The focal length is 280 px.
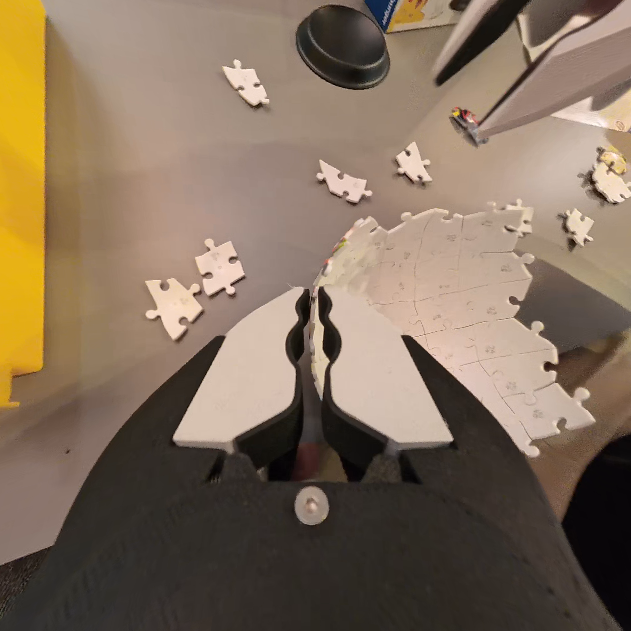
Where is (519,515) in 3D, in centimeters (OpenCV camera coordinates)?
(3.7, 3.6, 5.2)

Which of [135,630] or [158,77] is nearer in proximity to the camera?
[135,630]

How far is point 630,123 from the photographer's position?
329mm

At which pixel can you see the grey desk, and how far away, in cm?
(160, 158), 19.5 cm

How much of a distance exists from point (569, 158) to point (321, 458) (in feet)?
1.25

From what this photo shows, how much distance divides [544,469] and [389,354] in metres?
0.21

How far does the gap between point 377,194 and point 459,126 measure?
127 millimetres

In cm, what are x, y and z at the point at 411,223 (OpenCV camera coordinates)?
(5.4, -5.2, 15.6)

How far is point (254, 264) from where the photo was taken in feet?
0.63

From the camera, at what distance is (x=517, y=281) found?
156mm

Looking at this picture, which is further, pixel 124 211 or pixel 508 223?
pixel 124 211

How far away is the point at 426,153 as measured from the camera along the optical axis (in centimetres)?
25.0

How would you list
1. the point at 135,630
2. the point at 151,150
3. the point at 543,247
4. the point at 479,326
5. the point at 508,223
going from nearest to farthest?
the point at 135,630
the point at 508,223
the point at 479,326
the point at 151,150
the point at 543,247

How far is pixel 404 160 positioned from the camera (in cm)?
23.9

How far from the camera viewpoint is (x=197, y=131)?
206 millimetres

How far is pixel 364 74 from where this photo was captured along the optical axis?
246 mm

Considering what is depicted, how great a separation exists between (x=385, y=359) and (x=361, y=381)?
0.01 metres

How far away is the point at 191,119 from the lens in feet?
0.68
